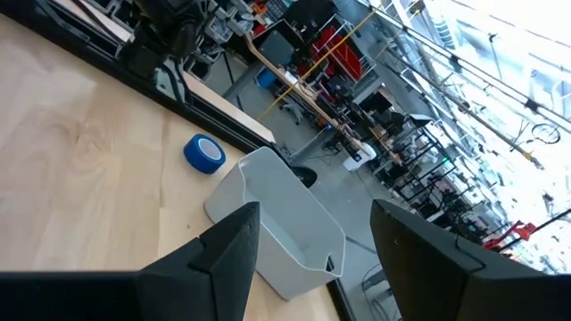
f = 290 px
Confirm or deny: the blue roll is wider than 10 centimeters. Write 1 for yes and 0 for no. 0
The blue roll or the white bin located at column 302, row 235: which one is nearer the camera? blue roll
